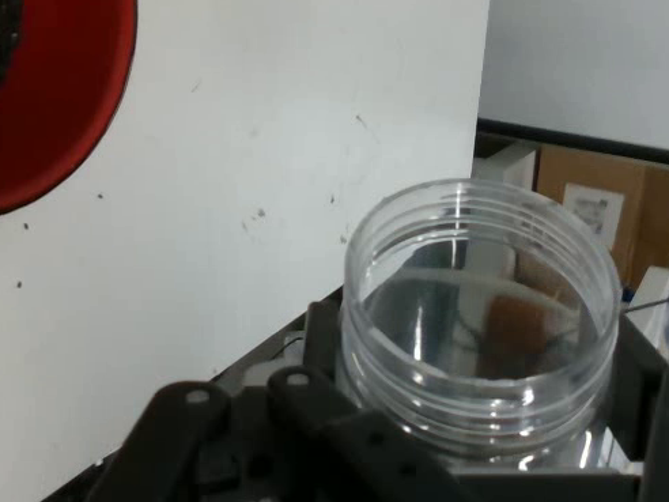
pixel (475, 85) depth (from camera): 87.8 cm.
depth at pixel (316, 135): 62.4 cm.
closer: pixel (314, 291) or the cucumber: Not visible.
red bowl (x, y): (72, 97)
